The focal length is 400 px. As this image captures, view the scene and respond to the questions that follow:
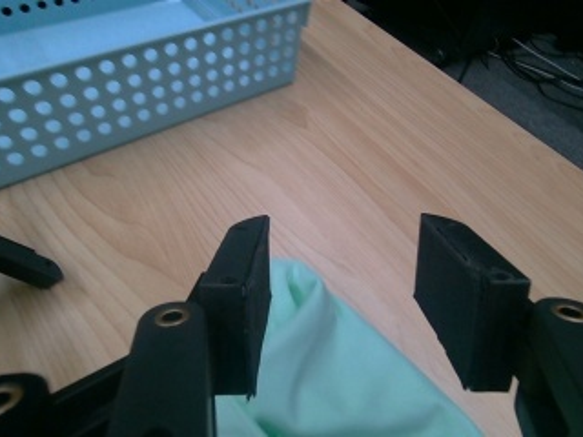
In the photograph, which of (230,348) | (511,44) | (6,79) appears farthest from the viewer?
(511,44)

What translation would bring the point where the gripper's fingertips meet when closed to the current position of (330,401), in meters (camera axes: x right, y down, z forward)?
(0.008, 0.095, 0.105)

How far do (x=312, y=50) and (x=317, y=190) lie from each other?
0.642ft

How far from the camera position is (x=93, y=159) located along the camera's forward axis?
1.007 ft

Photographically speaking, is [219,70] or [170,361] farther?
[219,70]

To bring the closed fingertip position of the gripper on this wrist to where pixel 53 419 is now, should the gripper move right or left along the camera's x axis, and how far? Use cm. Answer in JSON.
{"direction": "left", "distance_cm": 4.7}

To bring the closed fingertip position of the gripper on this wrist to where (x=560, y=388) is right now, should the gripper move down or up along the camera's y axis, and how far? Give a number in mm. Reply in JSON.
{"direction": "down", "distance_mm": 18}

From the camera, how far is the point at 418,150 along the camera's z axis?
0.345 meters

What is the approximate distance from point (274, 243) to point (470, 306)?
0.208 m

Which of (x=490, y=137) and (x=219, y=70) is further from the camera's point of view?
(x=490, y=137)

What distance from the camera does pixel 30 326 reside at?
0.229 m

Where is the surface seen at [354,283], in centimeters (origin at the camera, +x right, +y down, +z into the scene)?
(4.2, 4.3, 26.2)

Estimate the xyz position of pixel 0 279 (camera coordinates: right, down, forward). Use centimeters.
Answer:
(-17.5, 3.7, 24.5)

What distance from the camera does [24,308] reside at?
236mm

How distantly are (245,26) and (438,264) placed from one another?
0.908 ft

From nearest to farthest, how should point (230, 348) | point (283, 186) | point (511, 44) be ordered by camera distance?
1. point (230, 348)
2. point (283, 186)
3. point (511, 44)

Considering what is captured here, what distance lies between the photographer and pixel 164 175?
303mm

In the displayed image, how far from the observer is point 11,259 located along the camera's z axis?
22.0 cm

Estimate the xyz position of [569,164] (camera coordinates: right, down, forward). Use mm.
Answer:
(255, -49, 351)

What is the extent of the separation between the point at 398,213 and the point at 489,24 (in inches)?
68.89

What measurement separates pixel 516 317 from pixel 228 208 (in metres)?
0.237

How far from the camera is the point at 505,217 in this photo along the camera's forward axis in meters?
0.307

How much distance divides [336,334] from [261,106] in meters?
0.217

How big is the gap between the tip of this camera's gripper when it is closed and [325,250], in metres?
0.164

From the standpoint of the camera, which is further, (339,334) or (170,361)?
(339,334)

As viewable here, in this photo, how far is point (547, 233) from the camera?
0.986 feet

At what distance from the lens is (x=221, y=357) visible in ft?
0.237
